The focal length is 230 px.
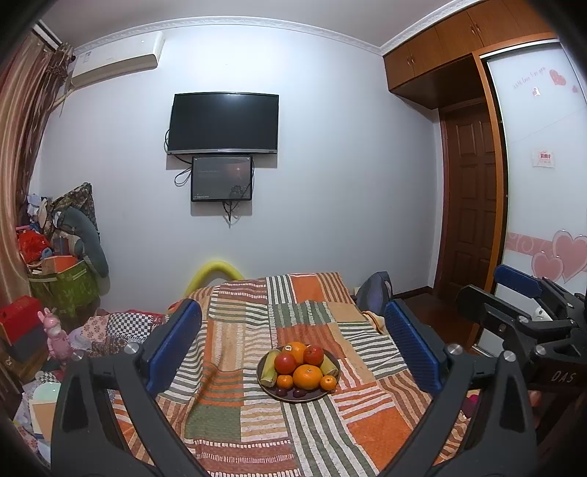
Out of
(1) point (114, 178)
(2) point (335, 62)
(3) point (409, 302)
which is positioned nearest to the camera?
(1) point (114, 178)

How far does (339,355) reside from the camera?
52.5cm

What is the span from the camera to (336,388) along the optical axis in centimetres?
40.7

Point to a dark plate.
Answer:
(312, 396)

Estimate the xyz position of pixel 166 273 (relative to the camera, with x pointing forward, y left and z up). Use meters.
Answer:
(1.374, 0.882, -0.254)

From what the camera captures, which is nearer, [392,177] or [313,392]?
[313,392]

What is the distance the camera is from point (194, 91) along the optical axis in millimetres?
1224

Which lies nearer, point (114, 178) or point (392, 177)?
point (114, 178)

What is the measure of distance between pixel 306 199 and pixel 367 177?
0.561 m

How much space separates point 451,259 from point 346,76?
77.73 inches

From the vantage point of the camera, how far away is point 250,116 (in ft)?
4.316

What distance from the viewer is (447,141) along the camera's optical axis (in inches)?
69.52

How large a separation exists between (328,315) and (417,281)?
1.847m

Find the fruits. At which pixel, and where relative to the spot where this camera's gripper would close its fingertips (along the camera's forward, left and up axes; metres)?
[307, 378], offset (0.277, -0.029, -0.262)

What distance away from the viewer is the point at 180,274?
1.407 m

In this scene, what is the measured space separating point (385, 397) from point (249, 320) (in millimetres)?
462

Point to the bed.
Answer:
(257,433)

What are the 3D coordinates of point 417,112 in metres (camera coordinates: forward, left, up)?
(1.794, -1.260, 1.264)

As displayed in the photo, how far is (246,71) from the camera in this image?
4.267ft

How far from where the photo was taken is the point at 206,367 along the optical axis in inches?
16.79
